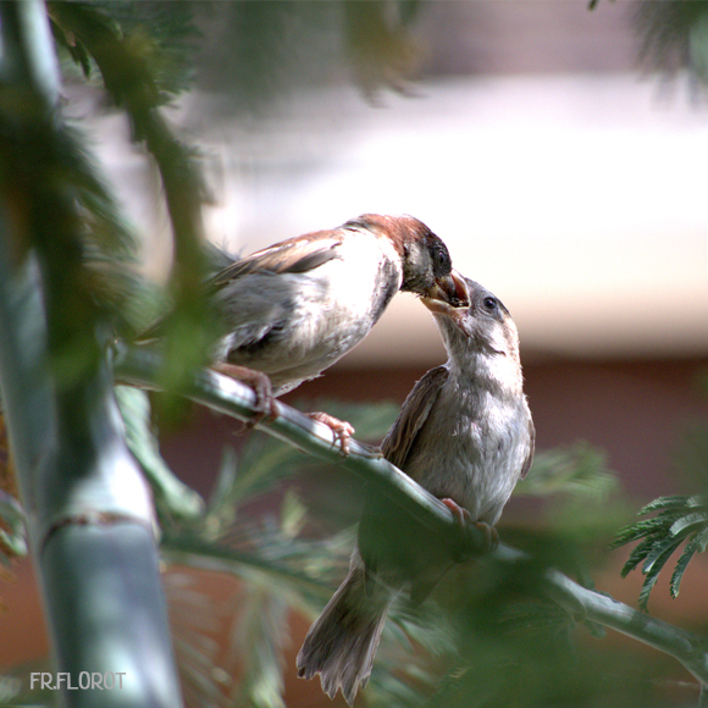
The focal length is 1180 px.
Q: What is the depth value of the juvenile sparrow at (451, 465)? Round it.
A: around 15in
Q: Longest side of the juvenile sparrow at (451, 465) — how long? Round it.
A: around 5in
